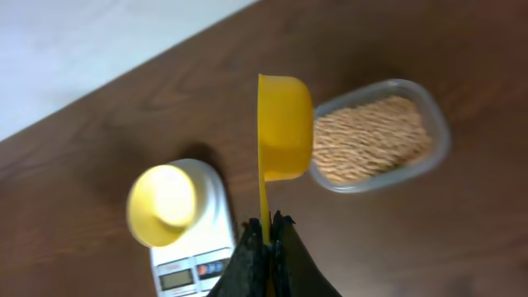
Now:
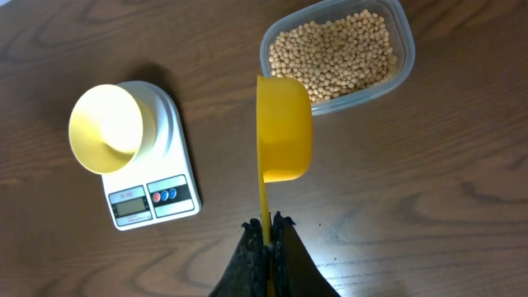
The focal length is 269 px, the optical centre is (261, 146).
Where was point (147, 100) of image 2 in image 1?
[196, 175]
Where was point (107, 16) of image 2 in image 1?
[164, 104]
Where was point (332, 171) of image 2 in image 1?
[376, 245]
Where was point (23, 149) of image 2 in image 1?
[81, 220]
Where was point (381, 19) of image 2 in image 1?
[409, 102]
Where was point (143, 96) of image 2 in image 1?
[192, 172]
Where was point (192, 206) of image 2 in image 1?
hidden
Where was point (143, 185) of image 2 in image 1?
[190, 257]
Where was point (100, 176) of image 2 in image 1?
[148, 249]
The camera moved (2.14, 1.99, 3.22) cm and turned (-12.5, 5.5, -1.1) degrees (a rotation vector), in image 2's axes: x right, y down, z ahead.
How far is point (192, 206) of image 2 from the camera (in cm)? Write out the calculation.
Match in image 1: hidden, so can't triangulate
Depth by eye: about 39.2 cm
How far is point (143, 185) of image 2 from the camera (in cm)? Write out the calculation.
Match in image 1: (190, 257)
Lens distortion: small
Without the rotation = (190, 257) rotated by (12.5, -5.5, 1.1) degrees = (165, 194)
Shift in x = 165 - 143 = 22 px
Pixels from centre = 165 - 261 = -96 px
Depth = (focal length * move right - pixels from centre * move ahead) / shift = (269 * 2.14 - (-96) * 3.22) / 22 = (575.66 - (-309.12)) / 22 = 884.78 / 22 = 40.2 cm
